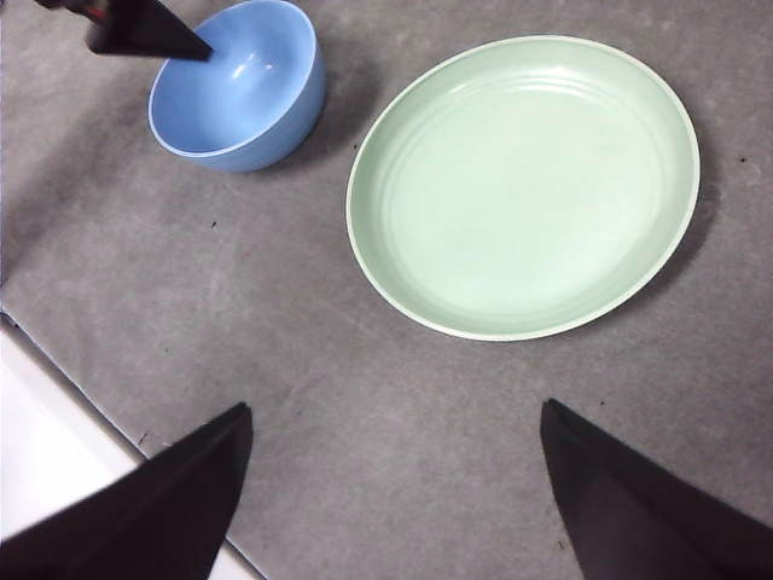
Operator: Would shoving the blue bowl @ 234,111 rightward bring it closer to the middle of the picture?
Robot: Yes.
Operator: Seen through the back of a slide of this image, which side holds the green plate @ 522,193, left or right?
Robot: Left.
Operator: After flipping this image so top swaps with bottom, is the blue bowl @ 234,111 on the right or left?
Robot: Left.
